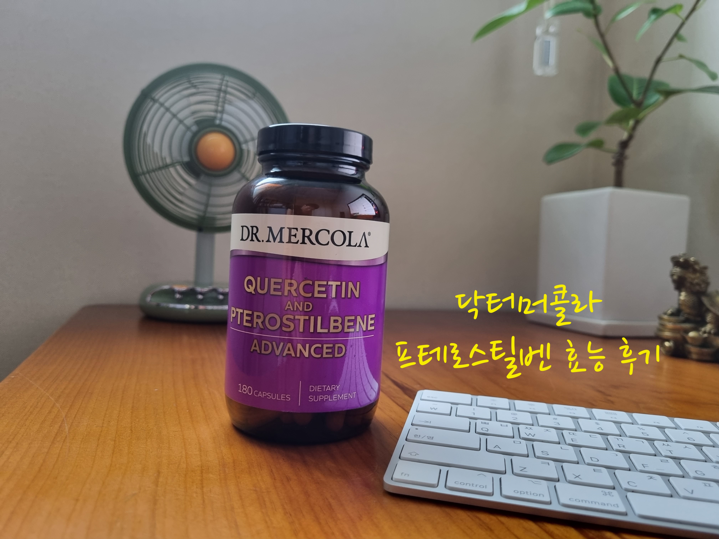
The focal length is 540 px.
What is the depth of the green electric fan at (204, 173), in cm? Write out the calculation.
Edges: (222, 65), (147, 316)
True span ≈ 29.1 cm
Span in the image = √((222 − 147)² + (316 − 65)²) = 262 px
Depth = focal length × true span / span in the image = 540 × 29.1 / 262 = 60.0 cm
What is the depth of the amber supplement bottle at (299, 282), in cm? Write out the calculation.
Edges: (317, 125), (296, 442)
True span ≈ 15.6 cm
Span in the image = √((317 − 296)² + (442 − 125)²) = 318 px
Depth = focal length × true span / span in the image = 540 × 15.6 / 318 = 26.5 cm
